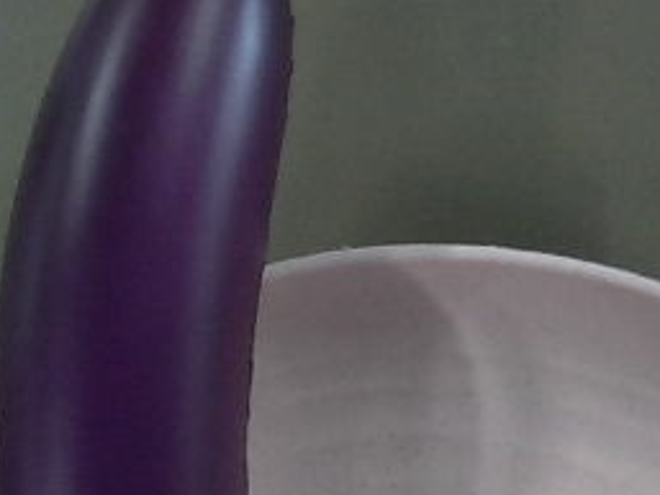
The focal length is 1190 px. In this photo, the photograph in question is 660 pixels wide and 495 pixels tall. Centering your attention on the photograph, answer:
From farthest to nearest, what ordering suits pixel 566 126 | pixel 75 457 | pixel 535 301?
pixel 566 126
pixel 535 301
pixel 75 457

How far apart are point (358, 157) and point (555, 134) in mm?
40

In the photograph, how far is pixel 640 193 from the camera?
24.6cm

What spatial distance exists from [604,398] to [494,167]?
0.173ft

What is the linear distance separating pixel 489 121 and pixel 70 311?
11.1 cm

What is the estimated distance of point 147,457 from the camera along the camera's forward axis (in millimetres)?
177

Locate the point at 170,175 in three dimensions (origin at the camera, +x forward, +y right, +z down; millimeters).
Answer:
(180, -24, -11)

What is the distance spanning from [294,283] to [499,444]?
49 mm

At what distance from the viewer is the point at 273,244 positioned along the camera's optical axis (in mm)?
253

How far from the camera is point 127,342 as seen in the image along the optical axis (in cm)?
17.7

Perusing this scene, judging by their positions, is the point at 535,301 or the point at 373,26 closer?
the point at 535,301

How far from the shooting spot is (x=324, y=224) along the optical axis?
0.253 metres

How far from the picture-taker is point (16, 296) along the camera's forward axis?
0.183 m

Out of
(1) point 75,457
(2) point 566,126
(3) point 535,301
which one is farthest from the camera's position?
(2) point 566,126

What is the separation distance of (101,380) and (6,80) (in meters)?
0.120

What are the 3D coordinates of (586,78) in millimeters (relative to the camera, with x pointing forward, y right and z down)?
(253, 52, -35)

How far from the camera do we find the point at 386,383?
233 millimetres

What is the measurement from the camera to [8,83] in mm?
271

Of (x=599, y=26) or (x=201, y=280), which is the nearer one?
(x=201, y=280)

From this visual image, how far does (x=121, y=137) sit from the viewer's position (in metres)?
0.179

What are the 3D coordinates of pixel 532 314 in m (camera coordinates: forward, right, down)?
(0.224, 0.036, 0.012)
